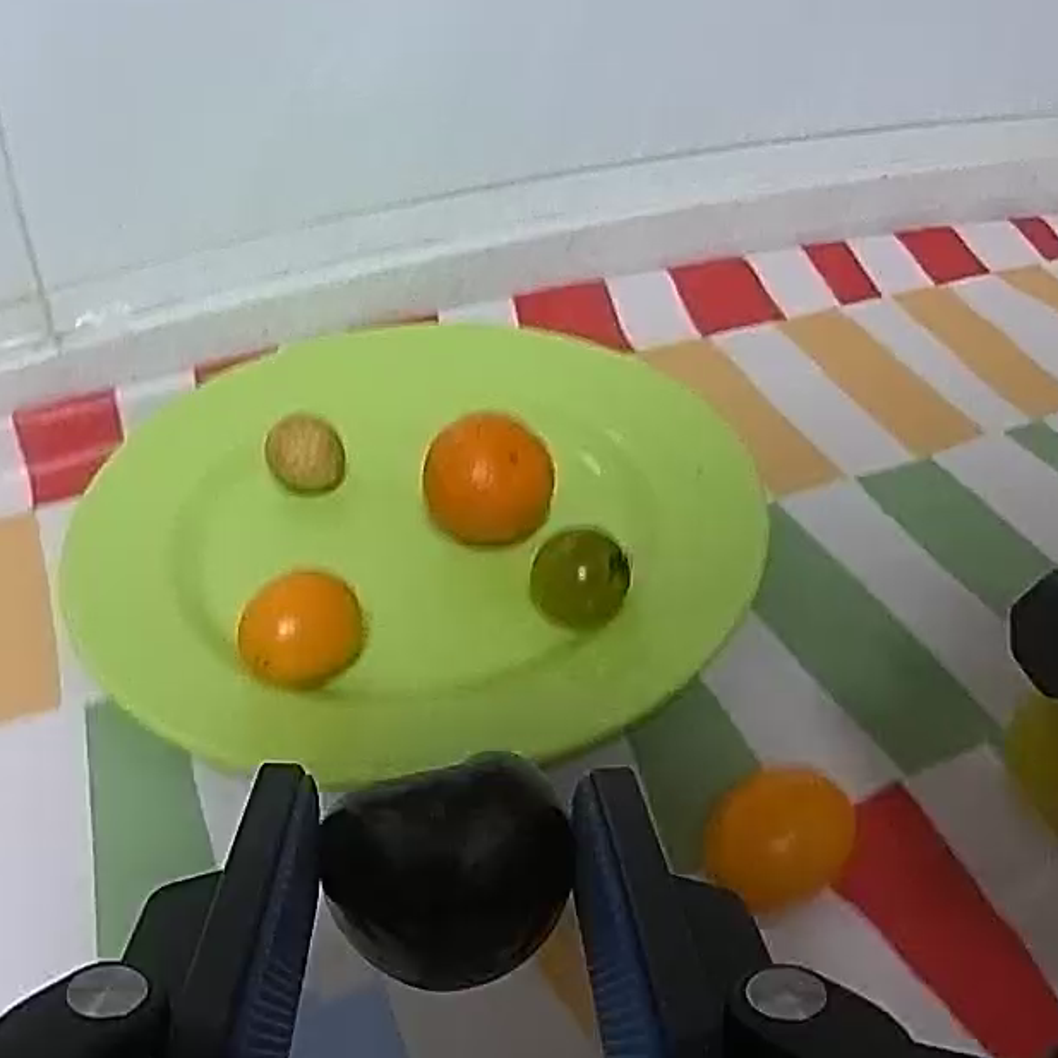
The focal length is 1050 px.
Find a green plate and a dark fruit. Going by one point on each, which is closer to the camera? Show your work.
Green plate: pixel (184, 522), depth: about 34.1 cm
Dark fruit: pixel (441, 870), depth: about 11.1 cm
Comparison: 11.1 < 34.1
Closer to the camera: dark fruit
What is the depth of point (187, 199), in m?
0.379
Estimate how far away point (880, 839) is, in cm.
23.8
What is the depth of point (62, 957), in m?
0.229
